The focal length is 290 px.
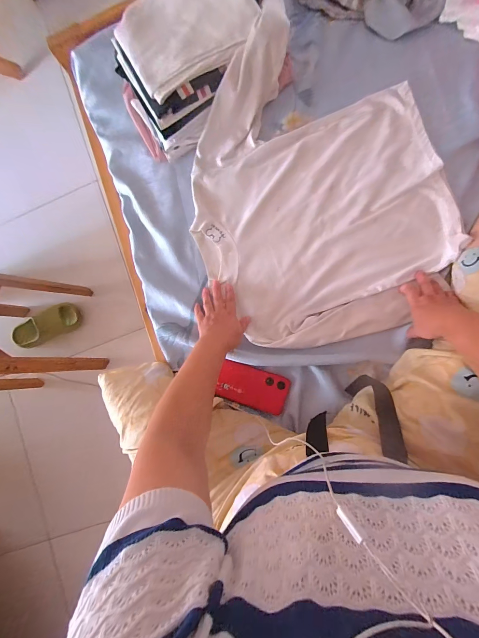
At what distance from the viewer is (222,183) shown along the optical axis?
0.624m

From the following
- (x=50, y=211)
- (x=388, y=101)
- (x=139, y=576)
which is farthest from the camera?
(x=50, y=211)

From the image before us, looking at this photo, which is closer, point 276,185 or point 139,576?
point 139,576

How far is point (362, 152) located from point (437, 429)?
53.3 centimetres

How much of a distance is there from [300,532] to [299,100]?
748 mm

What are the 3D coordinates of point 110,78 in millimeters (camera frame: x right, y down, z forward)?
(-292, -544, 664)

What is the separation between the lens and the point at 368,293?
0.569m

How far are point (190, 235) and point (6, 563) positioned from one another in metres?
1.243

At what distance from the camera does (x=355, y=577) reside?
19.4 centimetres

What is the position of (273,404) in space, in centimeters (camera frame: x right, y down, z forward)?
(6.9, 17.4, 57.4)

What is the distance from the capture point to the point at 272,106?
624 mm

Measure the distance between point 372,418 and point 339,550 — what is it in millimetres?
296

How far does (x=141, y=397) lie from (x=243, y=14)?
27.03 inches

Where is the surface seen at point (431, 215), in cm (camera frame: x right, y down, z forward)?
(37.9, -20.3, 56.6)

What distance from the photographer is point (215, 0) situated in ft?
1.649

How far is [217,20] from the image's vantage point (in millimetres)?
506

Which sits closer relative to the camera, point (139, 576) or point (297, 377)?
point (139, 576)

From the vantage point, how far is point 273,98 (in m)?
0.607

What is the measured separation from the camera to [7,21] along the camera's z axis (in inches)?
49.75

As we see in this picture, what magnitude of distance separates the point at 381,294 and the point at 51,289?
1.002 meters

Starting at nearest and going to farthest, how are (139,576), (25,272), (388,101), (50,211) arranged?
(139,576) → (388,101) → (25,272) → (50,211)

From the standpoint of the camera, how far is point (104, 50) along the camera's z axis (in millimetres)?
651

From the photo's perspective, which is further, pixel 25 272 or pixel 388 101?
pixel 25 272
